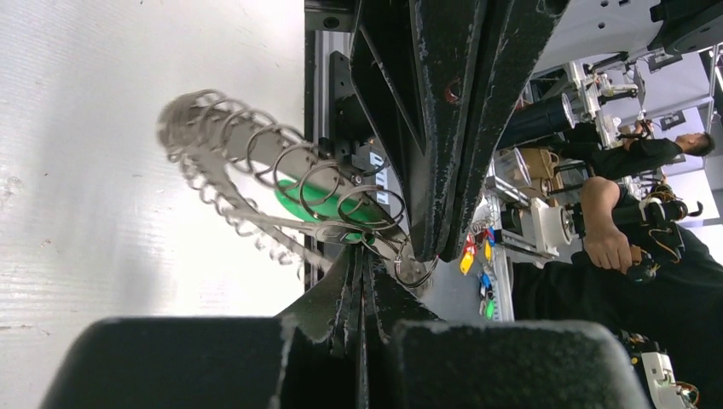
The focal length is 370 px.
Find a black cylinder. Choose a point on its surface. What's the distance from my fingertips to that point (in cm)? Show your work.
Where the fingertips would meet: pixel (362, 253), depth ≈ 14.9 cm
Black cylinder: pixel (543, 118), depth ≈ 68.0 cm
Ahead = object depth - fingertip depth = 68.0 - 14.9 = 53.1 cm
Right of the fingertips ≈ 32.8 cm
Down from the fingertips ≈ -18.3 cm
Distance = √(ahead² + right² + down²) = √(53.1² + 32.8² + (-18.3)²) = 65.0 cm
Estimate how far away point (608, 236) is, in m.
0.900
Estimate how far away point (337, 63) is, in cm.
49.6
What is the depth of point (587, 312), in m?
0.923
